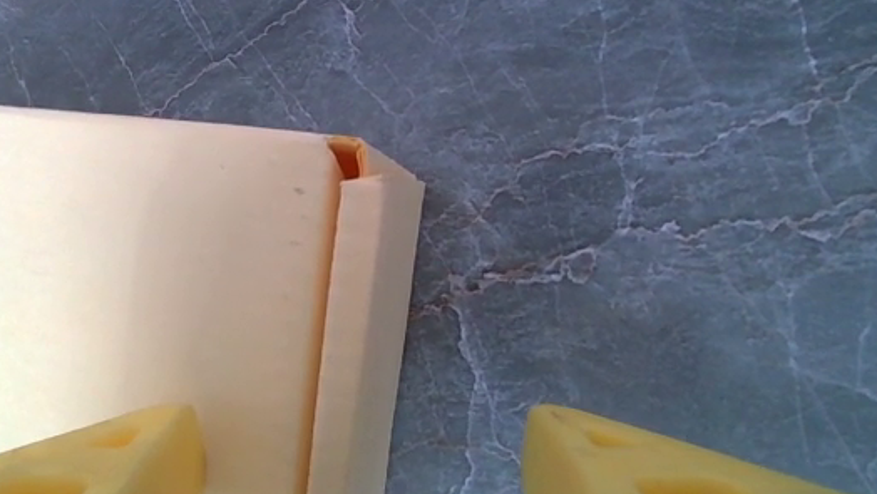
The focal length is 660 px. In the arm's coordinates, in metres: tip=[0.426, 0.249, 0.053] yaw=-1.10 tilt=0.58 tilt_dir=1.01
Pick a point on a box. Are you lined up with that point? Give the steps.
Box: at (69, 278)
Where the gripper would land: (362, 435)
Gap right in the image ≈ -0.045 m
Gap up in the image ≈ 0.022 m
Image right, in the arm's axes = (cos(yaw), sin(yaw)) = (cos(-1.10), sin(-1.10)) = (0.454, -0.891)
Image up, in the arm's axes = (-sin(yaw), cos(yaw)) = (0.891, 0.454)
Move = gap right * image right + gap up * image up = -0.045 * (0.454, -0.891) + 0.022 * (0.891, 0.454) = (-0.001, 0.050) m
Target = tip + move = (0.426, 0.249) + (-0.001, 0.050) = (0.425, 0.299) m
Length of the move = sqrt((-0.001)^2 + 0.050^2) = 0.050 m
Lined up (within 0.02 m)? 0.050 >= 0.02, so no
